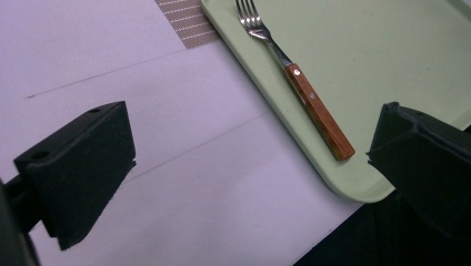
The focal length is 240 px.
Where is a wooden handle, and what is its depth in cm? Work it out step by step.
Location: (331, 132)
Endpoints: (286, 66), (347, 158)
Size in the image = √((347 - 286)² + (158 - 66)²) = 110 px
Real size ≈ 9.8 cm
Distance = focal length × real size / size in the image = 240 × 9.8 / 110 = 21.4 cm
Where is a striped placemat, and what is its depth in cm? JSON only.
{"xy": [194, 30], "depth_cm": 24.1}
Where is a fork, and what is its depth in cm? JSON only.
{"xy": [342, 151], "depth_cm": 20.0}
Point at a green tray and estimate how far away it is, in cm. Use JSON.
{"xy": [380, 52], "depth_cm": 28.2}
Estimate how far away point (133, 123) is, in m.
0.185
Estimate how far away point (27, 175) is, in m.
0.053
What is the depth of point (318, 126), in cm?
21.0
